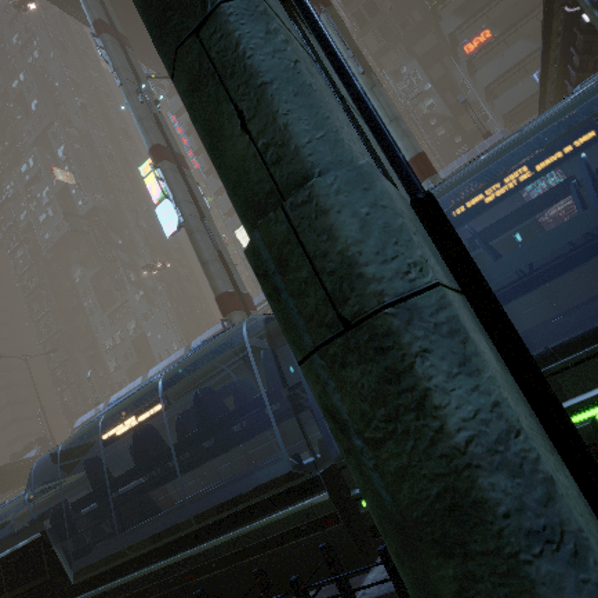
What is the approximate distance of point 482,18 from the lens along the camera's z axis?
3808cm

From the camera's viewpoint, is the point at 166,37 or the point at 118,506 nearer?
the point at 166,37

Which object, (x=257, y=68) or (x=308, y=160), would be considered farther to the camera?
(x=257, y=68)

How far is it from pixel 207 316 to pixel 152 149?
145 ft

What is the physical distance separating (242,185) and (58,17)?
10130 cm

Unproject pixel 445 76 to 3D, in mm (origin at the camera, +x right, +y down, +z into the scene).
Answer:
(13761, -20722, 41889)

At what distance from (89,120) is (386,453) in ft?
259

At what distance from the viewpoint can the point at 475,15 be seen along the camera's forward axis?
38.3 metres

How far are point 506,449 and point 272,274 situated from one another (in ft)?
4.02

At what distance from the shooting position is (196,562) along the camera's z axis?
23.9 feet

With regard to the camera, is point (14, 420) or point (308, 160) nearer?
point (308, 160)

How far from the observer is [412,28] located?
4360 centimetres

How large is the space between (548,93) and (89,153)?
207 ft

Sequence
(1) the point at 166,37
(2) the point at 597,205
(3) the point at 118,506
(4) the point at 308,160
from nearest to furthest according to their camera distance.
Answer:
(4) the point at 308,160 → (1) the point at 166,37 → (2) the point at 597,205 → (3) the point at 118,506

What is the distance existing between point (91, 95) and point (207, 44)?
86728 millimetres

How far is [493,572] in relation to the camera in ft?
5.06

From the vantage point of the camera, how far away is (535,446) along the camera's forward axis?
164 cm

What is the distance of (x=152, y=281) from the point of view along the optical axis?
199 ft

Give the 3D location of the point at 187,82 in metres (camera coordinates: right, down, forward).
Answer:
(-0.59, -1.15, 2.42)

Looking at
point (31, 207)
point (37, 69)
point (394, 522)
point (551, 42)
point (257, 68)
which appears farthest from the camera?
point (37, 69)

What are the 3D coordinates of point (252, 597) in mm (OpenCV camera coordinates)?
(-742, 4756, 6857)

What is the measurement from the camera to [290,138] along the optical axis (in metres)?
2.08

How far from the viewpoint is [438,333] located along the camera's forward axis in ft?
5.75
